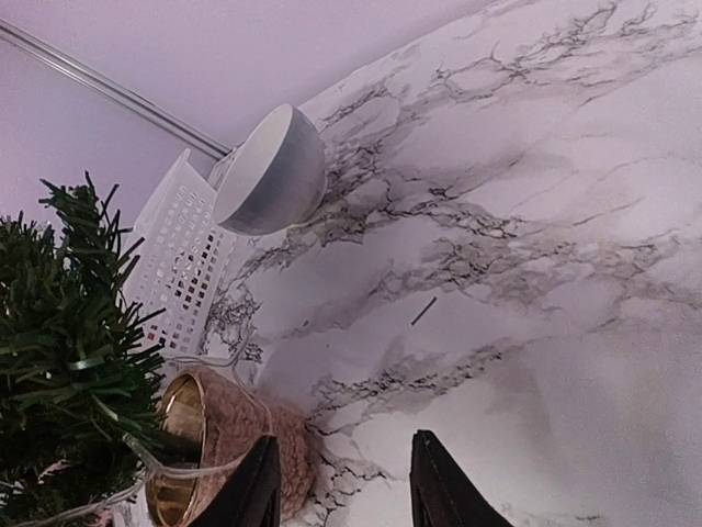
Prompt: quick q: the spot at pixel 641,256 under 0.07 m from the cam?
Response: No.

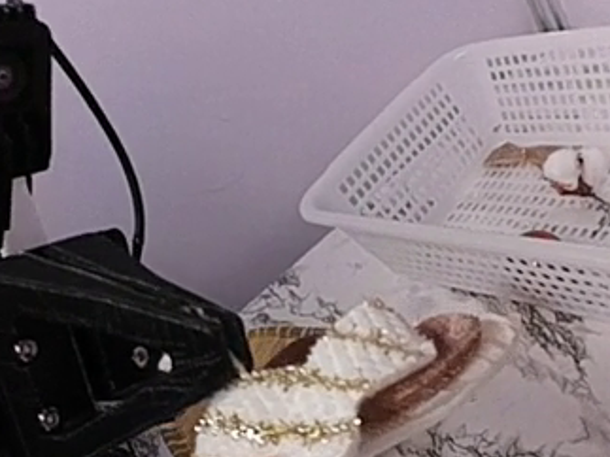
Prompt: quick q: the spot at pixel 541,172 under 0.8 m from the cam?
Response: Yes.

